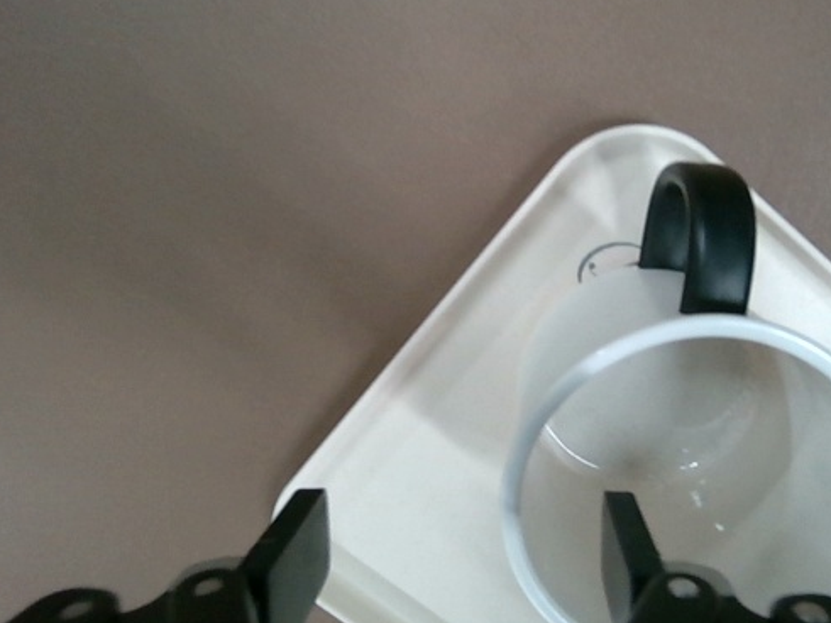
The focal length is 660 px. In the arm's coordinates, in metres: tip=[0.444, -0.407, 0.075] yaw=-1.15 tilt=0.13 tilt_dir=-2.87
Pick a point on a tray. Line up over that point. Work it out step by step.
Tray: at (410, 464)
Spot straight below the gripper: (480, 418)
Error right in the image ≈ -0.027 m
Error up in the image ≈ -0.019 m
Image right, in the arm's axes = (cos(yaw), sin(yaw)) = (cos(-1.15), sin(-1.15)) = (0.408, -0.913)
Image up, in the arm's axes = (-sin(yaw), cos(yaw)) = (0.913, 0.408)
Move = error right × image right + error up × image up = -0.027 × (0.408, -0.913) + (-0.019) × (0.913, 0.408) = (-0.028, 0.017) m
Goal = tip + move = (0.444, -0.407) + (-0.028, 0.017) = (0.416, -0.390) m
Length of the move = √((-0.028)² + 0.017²) = 0.033 m
Lined up already (within 0.02 m)? 0.033 ≥ 0.02, so no
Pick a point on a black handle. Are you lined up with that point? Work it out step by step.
Black handle: at (699, 214)
Spot straight below the gripper: (480, 418)
Error right in the image ≈ 0.056 m
Error up in the image ≈ 0.081 m
Image right, in the arm's axes = (cos(yaw), sin(yaw)) = (cos(-1.15), sin(-1.15)) = (0.408, -0.913)
Image up, in the arm's axes = (-sin(yaw), cos(yaw)) = (0.913, 0.408)
Move = error right × image right + error up × image up = 0.056 × (0.408, -0.913) + 0.081 × (0.913, 0.408) = (0.097, -0.018) m
Goal = tip + move = (0.444, -0.407) + (0.097, -0.018) = (0.541, -0.425) m
Length of the move = √(0.097² + (-0.018)²) = 0.099 m
Lined up (within 0.02 m)? 0.099 ≥ 0.02, so no
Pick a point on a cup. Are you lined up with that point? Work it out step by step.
Cup: at (753, 451)
Spot straight below the gripper: (480, 418)
Error right in the image ≈ 0.097 m
Error up in the image ≈ -0.009 m
Image right, in the arm's axes = (cos(yaw), sin(yaw)) = (cos(-1.15), sin(-1.15)) = (0.408, -0.913)
Image up, in the arm's axes = (-sin(yaw), cos(yaw)) = (0.913, 0.408)
Move = error right × image right + error up × image up = 0.097 × (0.408, -0.913) + (-0.009) × (0.913, 0.408) = (0.031, -0.092) m
Goal = tip + move = (0.444, -0.407) + (0.031, -0.092) = (0.475, -0.499) m
Length of the move = √(0.031² + (-0.092)²) = 0.097 m
Lined up (within 0.02 m)? 0.097 ≥ 0.02, so no
